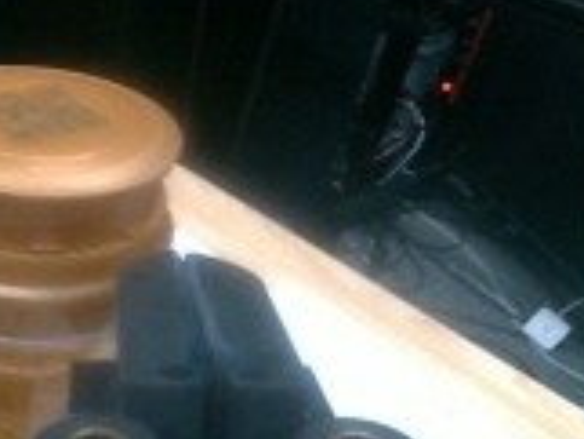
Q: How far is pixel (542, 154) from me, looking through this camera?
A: approximately 190.0 centimeters
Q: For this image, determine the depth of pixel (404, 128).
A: approximately 196.7 centimeters
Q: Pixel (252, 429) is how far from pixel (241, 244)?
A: approximately 49.2 centimeters
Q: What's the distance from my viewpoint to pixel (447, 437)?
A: approximately 43.5 centimeters
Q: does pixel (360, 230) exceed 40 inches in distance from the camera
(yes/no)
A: yes
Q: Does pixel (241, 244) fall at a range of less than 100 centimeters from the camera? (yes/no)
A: yes
